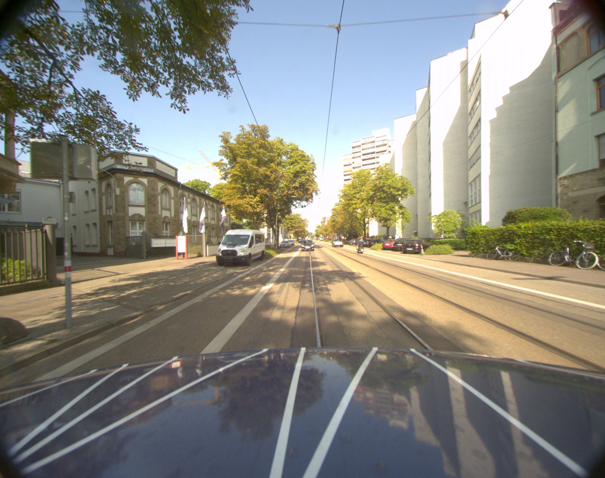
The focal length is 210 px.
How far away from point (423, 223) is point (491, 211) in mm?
13814

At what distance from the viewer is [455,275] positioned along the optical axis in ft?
29.6

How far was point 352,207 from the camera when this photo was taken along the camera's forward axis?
41932 mm

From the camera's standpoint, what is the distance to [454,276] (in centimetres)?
876

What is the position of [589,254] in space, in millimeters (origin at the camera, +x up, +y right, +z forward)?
(-522, 11442, 8518)

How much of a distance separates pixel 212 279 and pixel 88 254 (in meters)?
23.3

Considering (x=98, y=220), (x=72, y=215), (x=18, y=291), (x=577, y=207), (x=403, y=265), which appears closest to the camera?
(x=18, y=291)

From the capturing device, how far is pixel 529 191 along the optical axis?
64.4 ft

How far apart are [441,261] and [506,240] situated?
11.3ft

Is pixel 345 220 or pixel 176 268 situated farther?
pixel 345 220

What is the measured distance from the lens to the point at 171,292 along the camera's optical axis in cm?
729

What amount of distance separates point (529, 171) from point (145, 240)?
33.9 metres

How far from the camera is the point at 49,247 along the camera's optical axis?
284 inches

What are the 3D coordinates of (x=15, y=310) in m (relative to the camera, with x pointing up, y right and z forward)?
(-1.71, -7.10, 5.24)

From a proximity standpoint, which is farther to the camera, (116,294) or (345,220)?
(345,220)

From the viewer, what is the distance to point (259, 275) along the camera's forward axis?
1027 cm

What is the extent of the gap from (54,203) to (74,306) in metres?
32.8

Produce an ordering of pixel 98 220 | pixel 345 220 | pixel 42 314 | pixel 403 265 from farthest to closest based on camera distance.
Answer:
pixel 345 220, pixel 98 220, pixel 403 265, pixel 42 314

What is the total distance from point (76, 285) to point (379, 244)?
28.6 metres

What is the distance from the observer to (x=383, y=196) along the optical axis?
28.3 metres

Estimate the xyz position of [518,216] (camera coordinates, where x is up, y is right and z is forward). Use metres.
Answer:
(1.48, 12.64, 12.47)

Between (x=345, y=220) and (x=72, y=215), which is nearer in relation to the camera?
(x=72, y=215)

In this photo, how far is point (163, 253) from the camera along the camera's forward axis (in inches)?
710
